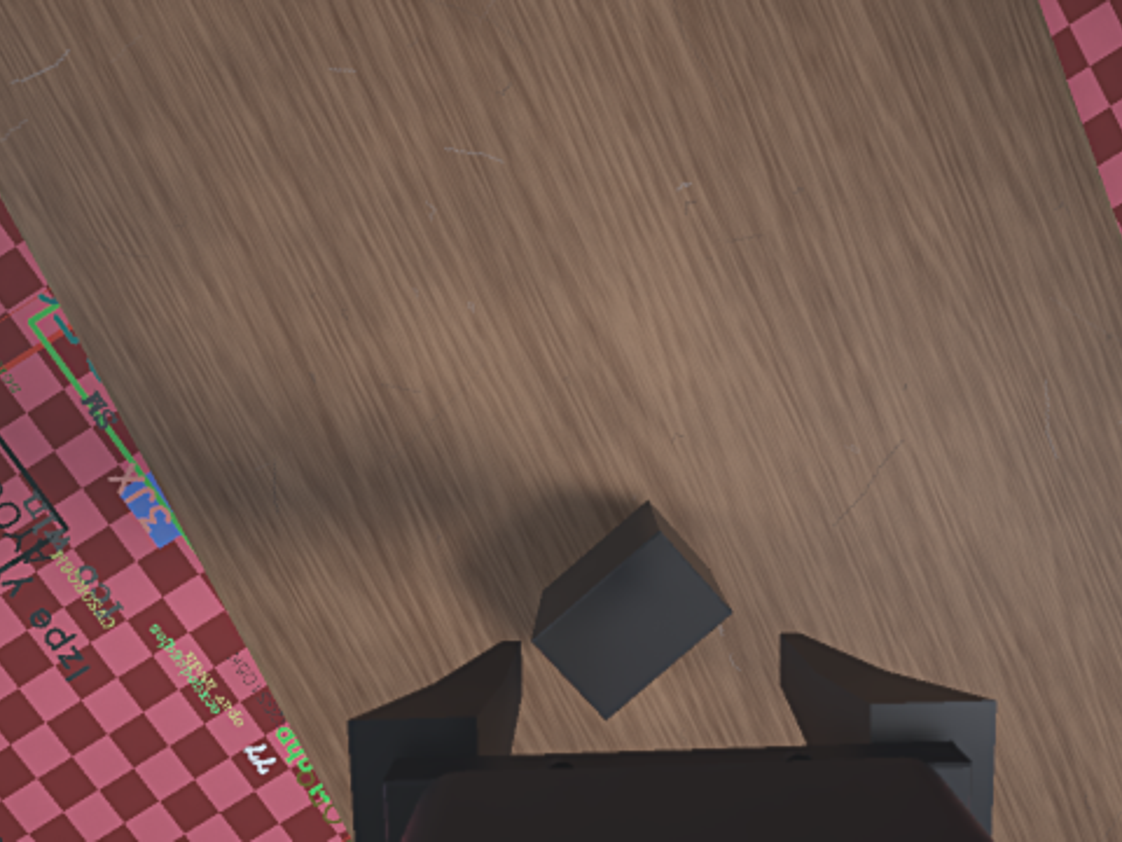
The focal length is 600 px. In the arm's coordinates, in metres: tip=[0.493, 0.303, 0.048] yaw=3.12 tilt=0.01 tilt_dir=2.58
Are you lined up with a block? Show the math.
Block: pixel (627, 611)
Where the gripper would land: (639, 597)
Offset right in the image ≈ -0.004 m
Offset up in the image ≈ -0.004 m
Image right, in the arm's axes = (cos(yaw), sin(yaw)) = (cos(3.12), sin(3.12)) = (-1.000, 0.022)
Image up, in the arm's axes = (-sin(yaw), cos(yaw)) = (-0.022, -1.000)
Move = offset right × image right + offset up × image up = -0.004 × (-1.000, 0.022) + (-0.004) × (-0.022, -1.000) = (0.004, 0.004) m
New position = tip + move = (0.493, 0.303) + (0.004, 0.004) = (0.497, 0.307) m
Length of the move = √(0.004² + 0.004²) = 0.006 m
Lined up (within 0.02 m)? 0.006 < 0.02, so yes
